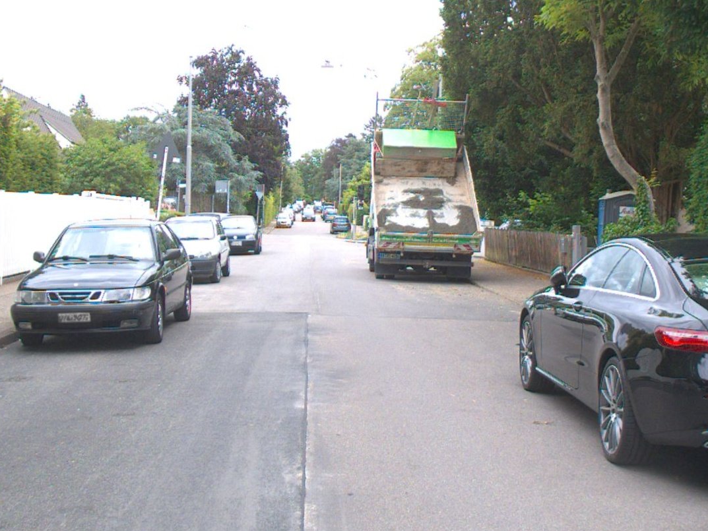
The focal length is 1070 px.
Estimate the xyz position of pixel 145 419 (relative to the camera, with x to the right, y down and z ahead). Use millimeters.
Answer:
(-1583, 1113, 8126)

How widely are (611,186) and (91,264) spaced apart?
53.3ft

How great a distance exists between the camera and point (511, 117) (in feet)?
90.7

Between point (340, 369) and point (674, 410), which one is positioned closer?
point (674, 410)

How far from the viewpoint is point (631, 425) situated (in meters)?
6.80

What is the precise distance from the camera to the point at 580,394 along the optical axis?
9.00 meters

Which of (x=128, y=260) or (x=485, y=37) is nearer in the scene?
(x=128, y=260)

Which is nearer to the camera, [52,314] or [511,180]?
[52,314]

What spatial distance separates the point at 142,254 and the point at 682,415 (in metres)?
9.53

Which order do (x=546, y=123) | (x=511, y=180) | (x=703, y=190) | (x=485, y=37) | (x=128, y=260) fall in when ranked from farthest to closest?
(x=511, y=180), (x=485, y=37), (x=546, y=123), (x=703, y=190), (x=128, y=260)

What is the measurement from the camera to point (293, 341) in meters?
13.0

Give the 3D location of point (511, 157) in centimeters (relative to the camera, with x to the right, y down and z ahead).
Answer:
(416, -273, 2824)

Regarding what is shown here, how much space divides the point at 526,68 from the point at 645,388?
1857 cm

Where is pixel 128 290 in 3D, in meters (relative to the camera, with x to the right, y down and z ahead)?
(-2.56, 0.27, 12.11)

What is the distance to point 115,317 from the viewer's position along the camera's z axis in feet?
39.5

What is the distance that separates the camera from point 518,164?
92.6 ft

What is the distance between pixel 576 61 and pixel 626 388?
2184 cm

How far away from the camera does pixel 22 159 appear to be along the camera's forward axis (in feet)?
73.0

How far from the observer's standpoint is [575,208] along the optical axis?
2824 centimetres

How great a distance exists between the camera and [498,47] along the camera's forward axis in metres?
26.0

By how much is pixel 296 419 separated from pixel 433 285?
15542 millimetres

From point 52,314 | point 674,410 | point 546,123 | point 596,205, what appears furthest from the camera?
point 596,205

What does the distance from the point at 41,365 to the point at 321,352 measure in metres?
3.04
